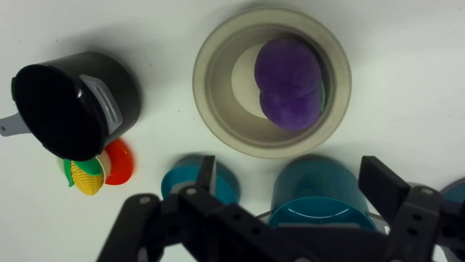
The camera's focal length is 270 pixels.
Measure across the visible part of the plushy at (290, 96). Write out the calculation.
Physical span ≈ 8.4 cm
Edge pixels: (283, 38), (295, 130)
Span in the image = sqrt((295 - 283)^2 + (130 - 38)^2) = 93 px
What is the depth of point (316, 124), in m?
0.276
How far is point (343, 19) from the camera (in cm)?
25.6
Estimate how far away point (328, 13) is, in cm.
25.7
